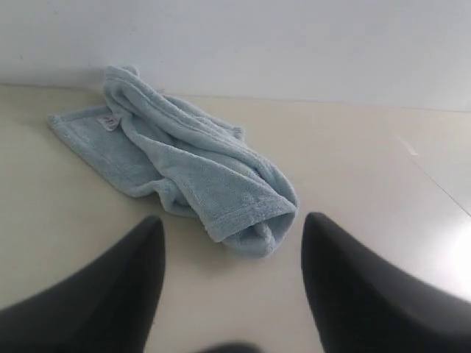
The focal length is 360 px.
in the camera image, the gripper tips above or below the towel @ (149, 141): below
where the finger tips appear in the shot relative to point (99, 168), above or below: below
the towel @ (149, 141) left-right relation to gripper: left
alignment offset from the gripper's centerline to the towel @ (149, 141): 0.118 meters to the left; 0.078 meters down
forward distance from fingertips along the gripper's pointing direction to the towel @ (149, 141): 0.373 meters
